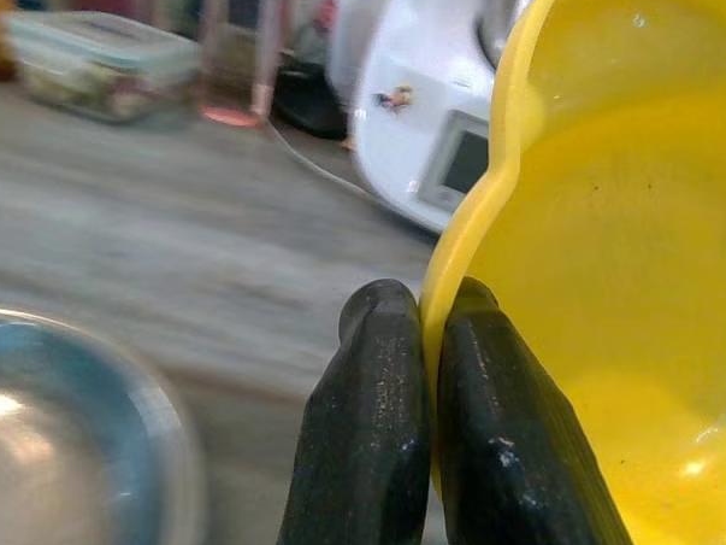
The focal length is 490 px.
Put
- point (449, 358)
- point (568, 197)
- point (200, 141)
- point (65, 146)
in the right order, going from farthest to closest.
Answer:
1. point (200, 141)
2. point (65, 146)
3. point (568, 197)
4. point (449, 358)

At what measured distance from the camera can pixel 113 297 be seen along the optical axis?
234 mm

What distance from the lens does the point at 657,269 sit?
134 millimetres

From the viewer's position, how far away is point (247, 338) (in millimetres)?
239

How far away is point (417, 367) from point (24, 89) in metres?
0.485

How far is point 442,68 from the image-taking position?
39.4cm

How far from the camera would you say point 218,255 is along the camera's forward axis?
0.963 ft

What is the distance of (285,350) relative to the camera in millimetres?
239

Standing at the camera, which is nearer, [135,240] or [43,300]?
[43,300]

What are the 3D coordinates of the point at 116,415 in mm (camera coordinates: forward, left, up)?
(151, 76, -44)

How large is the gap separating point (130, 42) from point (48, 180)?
0.589 ft

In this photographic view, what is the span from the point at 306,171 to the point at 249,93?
117 mm

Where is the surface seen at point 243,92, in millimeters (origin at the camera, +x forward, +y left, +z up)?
(497, 121, 183)

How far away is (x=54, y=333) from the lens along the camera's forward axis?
0.164 metres

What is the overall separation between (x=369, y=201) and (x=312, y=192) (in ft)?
0.173

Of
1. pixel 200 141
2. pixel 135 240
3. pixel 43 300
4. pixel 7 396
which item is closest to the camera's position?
pixel 7 396

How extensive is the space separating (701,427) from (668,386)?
0.017 metres

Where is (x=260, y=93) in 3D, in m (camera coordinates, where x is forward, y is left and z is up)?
(0.496, 0.104, 0.182)

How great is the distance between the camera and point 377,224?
404 mm

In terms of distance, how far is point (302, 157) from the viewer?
18.96 inches

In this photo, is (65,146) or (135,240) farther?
(65,146)

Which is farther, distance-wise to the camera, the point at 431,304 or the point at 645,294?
the point at 645,294

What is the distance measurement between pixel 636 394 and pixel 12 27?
476mm
